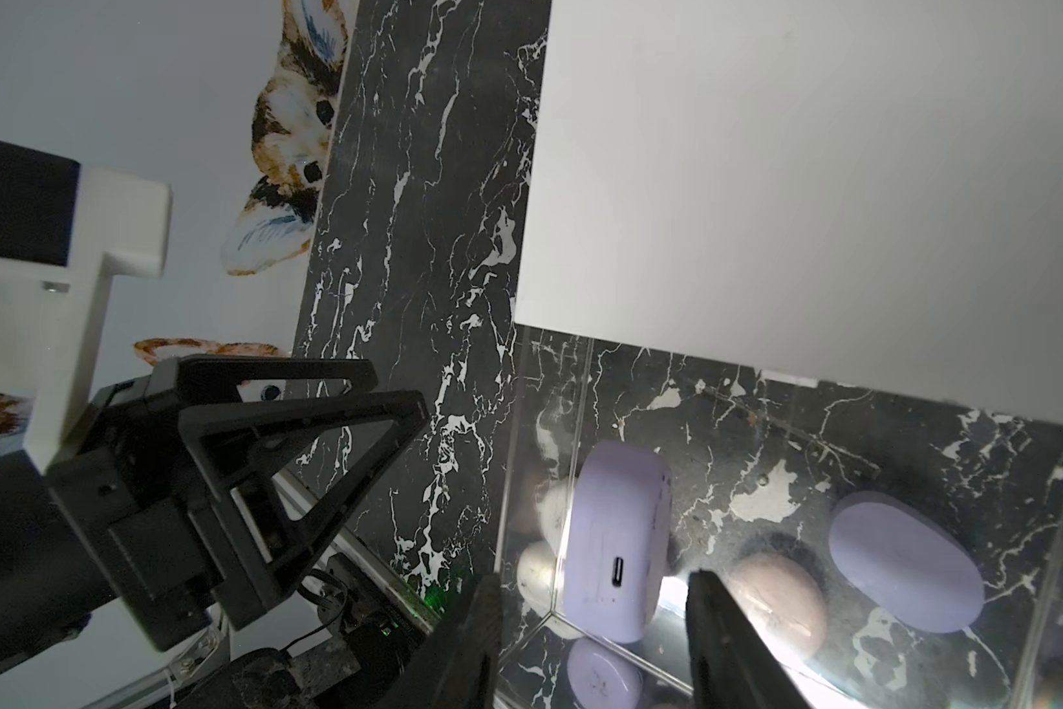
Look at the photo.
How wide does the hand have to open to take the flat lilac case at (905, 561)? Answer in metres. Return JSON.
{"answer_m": 0.042}
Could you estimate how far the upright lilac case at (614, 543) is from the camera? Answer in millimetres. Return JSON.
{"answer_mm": 168}
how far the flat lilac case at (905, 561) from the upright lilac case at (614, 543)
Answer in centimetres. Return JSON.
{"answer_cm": 13.0}
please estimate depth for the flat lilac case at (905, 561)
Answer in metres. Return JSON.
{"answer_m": 0.188}
